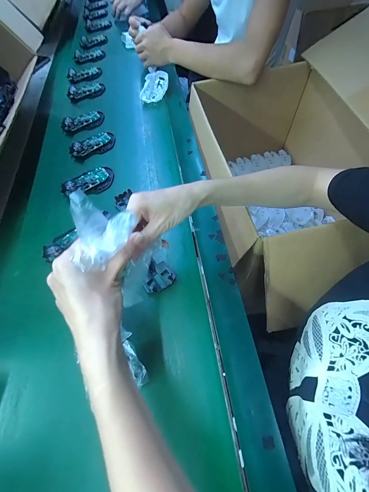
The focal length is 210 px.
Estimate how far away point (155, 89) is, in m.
0.625
